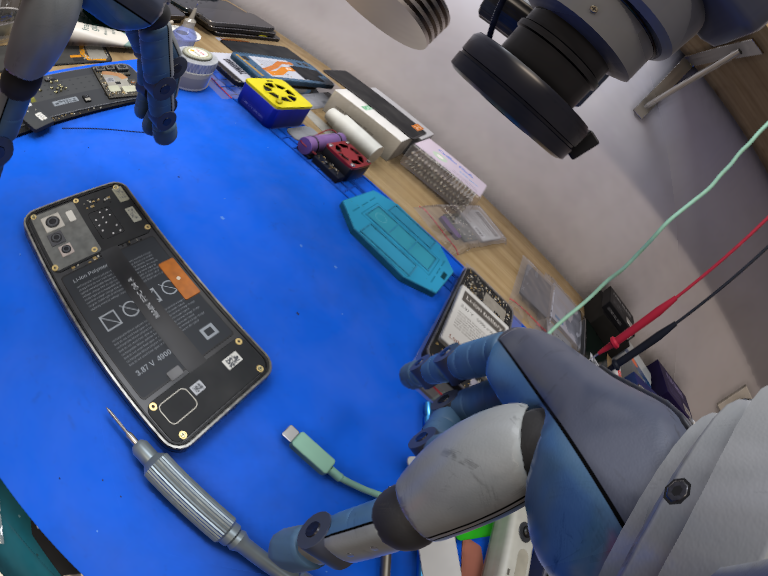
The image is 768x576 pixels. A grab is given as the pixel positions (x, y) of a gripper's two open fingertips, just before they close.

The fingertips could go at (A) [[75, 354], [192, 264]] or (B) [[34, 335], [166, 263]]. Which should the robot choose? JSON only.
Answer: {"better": "A", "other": "finger_hits_object"}

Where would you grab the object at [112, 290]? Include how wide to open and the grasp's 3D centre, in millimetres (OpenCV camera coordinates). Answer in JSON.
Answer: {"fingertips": [[63, 335], [193, 264]], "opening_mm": 90, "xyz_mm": [-133, 4, 168]}

